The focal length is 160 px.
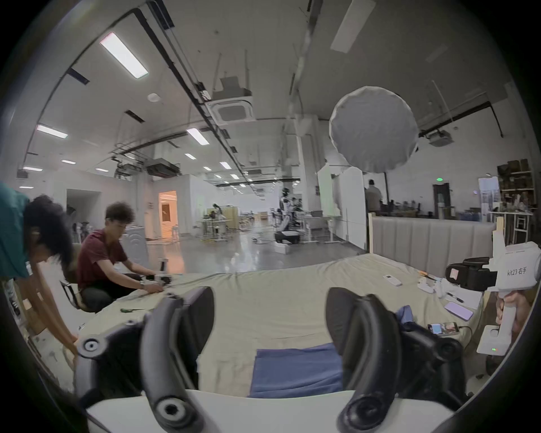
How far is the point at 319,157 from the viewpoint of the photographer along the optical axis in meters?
6.052

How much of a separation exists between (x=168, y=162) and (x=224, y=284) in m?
6.931

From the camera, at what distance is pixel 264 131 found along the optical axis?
700.2cm

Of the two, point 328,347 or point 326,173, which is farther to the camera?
point 326,173

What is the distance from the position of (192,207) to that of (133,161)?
12.158ft

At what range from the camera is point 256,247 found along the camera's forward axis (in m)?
4.273

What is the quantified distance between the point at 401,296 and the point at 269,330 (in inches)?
25.46

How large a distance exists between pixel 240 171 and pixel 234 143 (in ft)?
5.113

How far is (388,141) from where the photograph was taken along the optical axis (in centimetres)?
103.4

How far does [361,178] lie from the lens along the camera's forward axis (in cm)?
269.1

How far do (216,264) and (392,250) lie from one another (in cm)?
290.5

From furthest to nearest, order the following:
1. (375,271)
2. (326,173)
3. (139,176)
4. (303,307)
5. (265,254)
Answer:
(139,176) → (326,173) → (265,254) → (375,271) → (303,307)

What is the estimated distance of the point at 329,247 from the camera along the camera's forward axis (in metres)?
3.583

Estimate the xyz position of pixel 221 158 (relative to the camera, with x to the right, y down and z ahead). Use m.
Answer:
(-2.407, -2.923, 7.352)

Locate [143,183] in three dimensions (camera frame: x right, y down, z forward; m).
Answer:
(-5.884, -1.581, 5.812)

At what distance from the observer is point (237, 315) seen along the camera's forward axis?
0.625 meters

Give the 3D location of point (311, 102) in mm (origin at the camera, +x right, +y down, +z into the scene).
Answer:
(1584, -4418, 5050)

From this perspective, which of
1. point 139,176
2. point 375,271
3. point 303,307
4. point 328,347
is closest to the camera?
point 328,347

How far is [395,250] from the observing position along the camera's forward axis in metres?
0.975

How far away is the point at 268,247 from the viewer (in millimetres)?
4234

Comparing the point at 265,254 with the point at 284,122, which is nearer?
the point at 265,254

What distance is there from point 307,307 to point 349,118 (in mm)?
1414

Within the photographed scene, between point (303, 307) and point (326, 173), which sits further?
point (326, 173)
